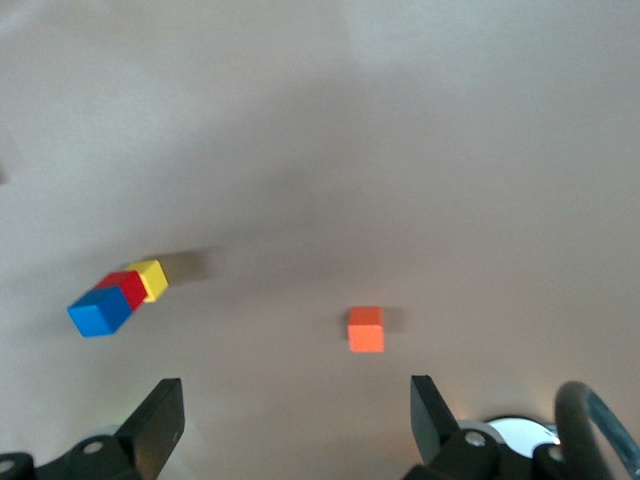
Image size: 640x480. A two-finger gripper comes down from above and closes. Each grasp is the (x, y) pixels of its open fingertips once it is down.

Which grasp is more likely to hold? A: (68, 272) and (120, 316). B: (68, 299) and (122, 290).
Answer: B

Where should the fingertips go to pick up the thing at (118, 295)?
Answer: [[87, 283], [126, 332]]

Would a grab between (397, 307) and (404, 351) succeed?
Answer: No

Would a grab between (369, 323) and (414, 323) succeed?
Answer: No

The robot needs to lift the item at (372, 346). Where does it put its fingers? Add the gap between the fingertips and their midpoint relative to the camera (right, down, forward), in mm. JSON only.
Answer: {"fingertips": [[344, 326], [389, 326]], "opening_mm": 70, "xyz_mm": [70, 135, 616]}

